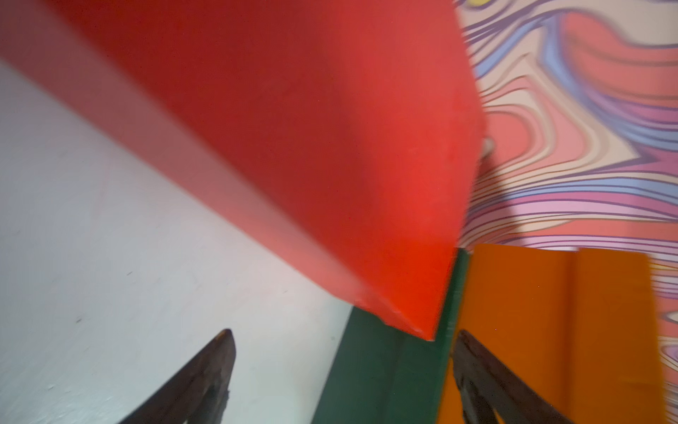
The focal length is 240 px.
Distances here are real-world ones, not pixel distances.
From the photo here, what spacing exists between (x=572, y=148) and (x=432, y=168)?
285mm

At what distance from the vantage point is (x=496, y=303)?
8.35 inches

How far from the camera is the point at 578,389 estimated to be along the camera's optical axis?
0.16m

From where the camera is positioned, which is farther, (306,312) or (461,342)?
(306,312)

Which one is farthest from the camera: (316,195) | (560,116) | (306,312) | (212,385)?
(560,116)

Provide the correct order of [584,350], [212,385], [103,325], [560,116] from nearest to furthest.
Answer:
1. [212,385]
2. [103,325]
3. [584,350]
4. [560,116]

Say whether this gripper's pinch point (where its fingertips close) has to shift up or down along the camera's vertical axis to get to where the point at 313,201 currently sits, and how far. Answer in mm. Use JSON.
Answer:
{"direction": "up", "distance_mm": 53}

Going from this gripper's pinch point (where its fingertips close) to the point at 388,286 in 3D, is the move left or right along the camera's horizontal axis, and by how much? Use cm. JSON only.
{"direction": "right", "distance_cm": 3.0}

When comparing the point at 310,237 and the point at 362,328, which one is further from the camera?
the point at 362,328

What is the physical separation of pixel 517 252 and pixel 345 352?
0.20 meters

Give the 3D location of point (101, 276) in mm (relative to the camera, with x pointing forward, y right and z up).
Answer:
(142, -144, -38)

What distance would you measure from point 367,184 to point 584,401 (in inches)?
7.63

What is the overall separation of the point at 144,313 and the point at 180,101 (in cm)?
15.1

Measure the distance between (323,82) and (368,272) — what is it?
9.5 centimetres

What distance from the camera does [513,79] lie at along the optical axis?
0.30m

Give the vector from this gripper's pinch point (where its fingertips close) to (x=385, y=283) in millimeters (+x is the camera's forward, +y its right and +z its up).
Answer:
(51, 28, 8)

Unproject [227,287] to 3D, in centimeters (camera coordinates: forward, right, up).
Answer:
(19.3, -9.1, -6.0)

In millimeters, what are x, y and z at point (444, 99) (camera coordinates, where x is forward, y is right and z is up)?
(196, 86, 84)

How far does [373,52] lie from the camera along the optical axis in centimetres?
13.3

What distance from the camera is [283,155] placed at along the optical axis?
0.313ft

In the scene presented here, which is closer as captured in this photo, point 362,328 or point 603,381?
point 603,381

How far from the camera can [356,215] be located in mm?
126

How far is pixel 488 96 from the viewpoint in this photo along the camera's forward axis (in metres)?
0.32

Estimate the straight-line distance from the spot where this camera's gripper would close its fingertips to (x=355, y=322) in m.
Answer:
0.21

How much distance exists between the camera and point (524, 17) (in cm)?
25.3

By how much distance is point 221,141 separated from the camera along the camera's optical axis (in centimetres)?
8.0

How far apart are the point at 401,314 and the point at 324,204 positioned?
0.10 m
